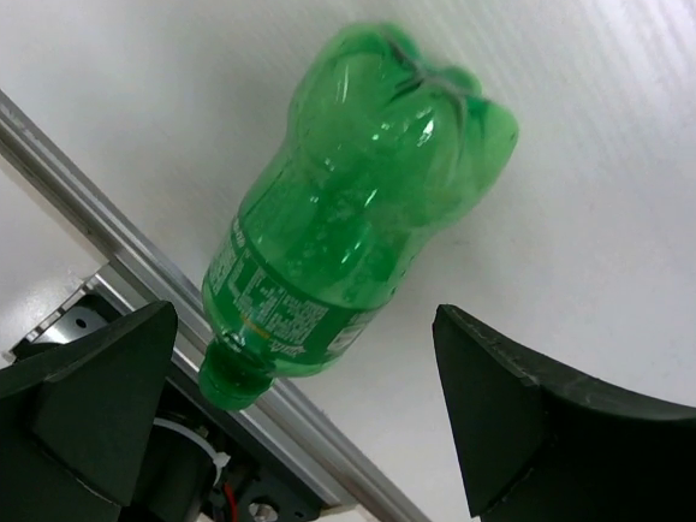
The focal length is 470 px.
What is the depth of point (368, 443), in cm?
25.9
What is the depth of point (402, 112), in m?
0.115
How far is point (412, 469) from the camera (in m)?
0.262
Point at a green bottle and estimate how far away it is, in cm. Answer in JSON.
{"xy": [358, 232], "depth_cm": 13.0}
